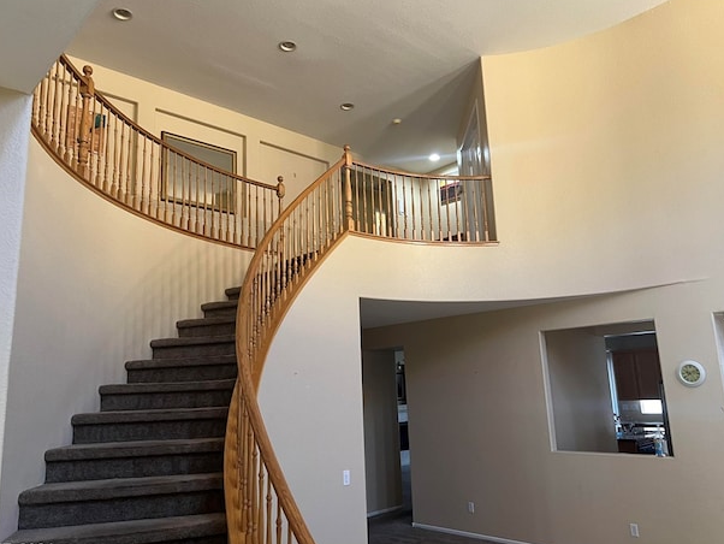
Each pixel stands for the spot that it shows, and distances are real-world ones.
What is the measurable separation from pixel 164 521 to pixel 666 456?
4.47 meters

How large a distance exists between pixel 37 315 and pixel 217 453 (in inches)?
57.0

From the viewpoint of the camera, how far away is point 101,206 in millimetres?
4437

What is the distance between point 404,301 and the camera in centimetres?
518

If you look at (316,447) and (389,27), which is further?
(389,27)

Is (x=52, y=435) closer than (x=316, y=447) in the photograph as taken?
Yes

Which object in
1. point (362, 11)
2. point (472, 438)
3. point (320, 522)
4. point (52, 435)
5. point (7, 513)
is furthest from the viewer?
point (472, 438)

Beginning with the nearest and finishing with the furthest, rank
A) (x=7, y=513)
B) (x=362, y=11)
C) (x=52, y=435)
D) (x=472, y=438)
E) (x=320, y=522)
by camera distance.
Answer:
(x=7, y=513) < (x=52, y=435) < (x=320, y=522) < (x=362, y=11) < (x=472, y=438)

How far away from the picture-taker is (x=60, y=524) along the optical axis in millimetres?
2941

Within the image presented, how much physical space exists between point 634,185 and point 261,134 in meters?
4.90

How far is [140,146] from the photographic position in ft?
20.2

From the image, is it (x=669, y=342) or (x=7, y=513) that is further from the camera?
(x=669, y=342)

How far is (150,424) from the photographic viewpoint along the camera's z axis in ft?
12.0

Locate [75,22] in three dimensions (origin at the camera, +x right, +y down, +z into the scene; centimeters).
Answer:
(-75, -65, 139)

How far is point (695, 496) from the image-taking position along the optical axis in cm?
468

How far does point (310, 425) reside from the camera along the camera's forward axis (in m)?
4.39

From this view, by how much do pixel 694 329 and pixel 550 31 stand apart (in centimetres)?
339

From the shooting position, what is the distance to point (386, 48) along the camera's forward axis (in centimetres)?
601

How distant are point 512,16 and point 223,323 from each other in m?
4.23

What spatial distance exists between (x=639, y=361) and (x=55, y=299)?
8.92 m

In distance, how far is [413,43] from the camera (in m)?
5.93

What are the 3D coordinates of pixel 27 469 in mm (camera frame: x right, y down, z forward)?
(-1978, 1169, 3110)

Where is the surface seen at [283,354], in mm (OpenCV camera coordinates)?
(-649, 679, 4346)
